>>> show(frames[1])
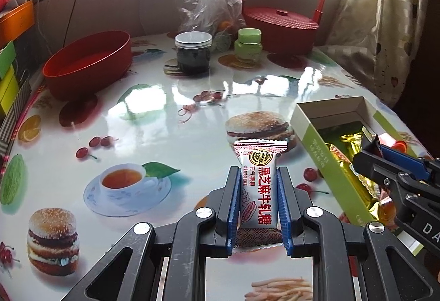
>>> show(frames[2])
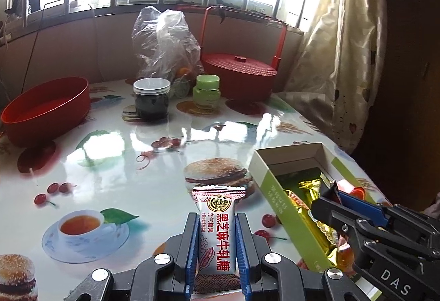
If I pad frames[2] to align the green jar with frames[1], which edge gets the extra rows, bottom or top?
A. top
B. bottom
B
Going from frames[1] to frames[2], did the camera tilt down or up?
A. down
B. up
B
